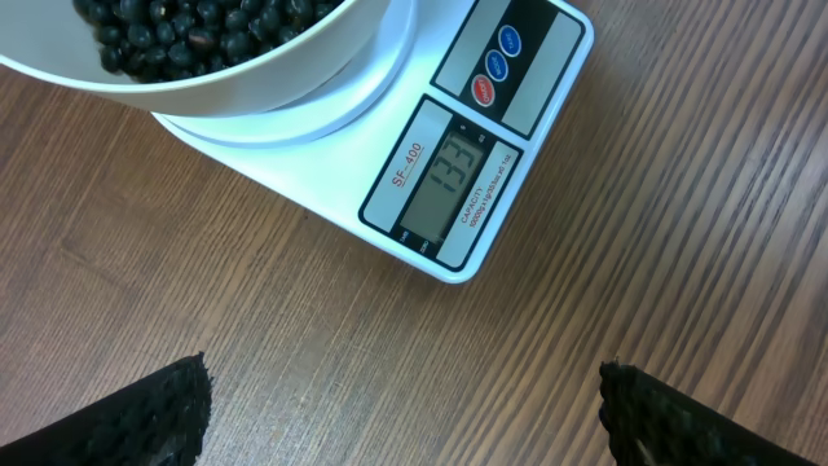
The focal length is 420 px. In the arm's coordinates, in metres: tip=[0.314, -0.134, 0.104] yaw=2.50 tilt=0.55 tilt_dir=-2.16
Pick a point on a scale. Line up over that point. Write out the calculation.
Scale: pixel (401, 149)
Going straight down, the gripper lands at: (420, 323)
Error right in the picture ≈ -0.009 m
Error up in the picture ≈ 0.083 m
Picture right, in the arm's axes = (cos(yaw), sin(yaw)) = (cos(2.50), sin(2.50)) = (-0.801, 0.598)
Picture up, in the arm's axes = (-sin(yaw), cos(yaw)) = (-0.598, -0.801)
Move = error right · picture right + error up · picture up = -0.009 · (-0.801, 0.598) + 0.083 · (-0.598, -0.801) = (-0.042, -0.072) m
Goal = tip + move = (0.314, -0.134) + (-0.042, -0.072) = (0.272, -0.206) m
Length of the move = √((-0.042)² + (-0.072)²) = 0.083 m
Lined up to begin with (within 0.02 m)? 0.083 ≥ 0.02, so no
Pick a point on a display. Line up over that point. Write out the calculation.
Display: pixel (449, 175)
Going straight down, the gripper lands at: (420, 323)
Error right in the picture ≈ 0.014 m
Error up in the picture ≈ 0.072 m
Picture right, in the arm's axes = (cos(yaw), sin(yaw)) = (cos(2.50), sin(2.50)) = (-0.801, 0.598)
Picture up, in the arm's axes = (-sin(yaw), cos(yaw)) = (-0.598, -0.801)
Move = error right · picture right + error up · picture up = 0.014 · (-0.801, 0.598) + 0.072 · (-0.598, -0.801) = (-0.054, -0.049) m
Goal = tip + move = (0.314, -0.134) + (-0.054, -0.049) = (0.260, -0.183) m
Length of the move = √((-0.054)² + (-0.049)²) = 0.073 m
Lined up to begin with (within 0.02 m)? 0.073 ≥ 0.02, so no
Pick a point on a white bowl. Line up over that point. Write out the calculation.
White bowl: pixel (47, 39)
Going straight down, the gripper lands at: (420, 323)
Error right in the picture ≈ -0.132 m
Error up in the picture ≈ 0.107 m
Picture right, in the arm's axes = (cos(yaw), sin(yaw)) = (cos(2.50), sin(2.50)) = (-0.801, 0.598)
Picture up, in the arm's axes = (-sin(yaw), cos(yaw)) = (-0.598, -0.801)
Move = error right · picture right + error up · picture up = -0.132 · (-0.801, 0.598) + 0.107 · (-0.598, -0.801) = (0.042, -0.165) m
Goal = tip + move = (0.314, -0.134) + (0.042, -0.165) = (0.356, -0.299) m
Length of the move = √(0.042² + (-0.165)²) = 0.170 m
Lined up to begin with (within 0.02 m)? 0.170 ≥ 0.02, so no
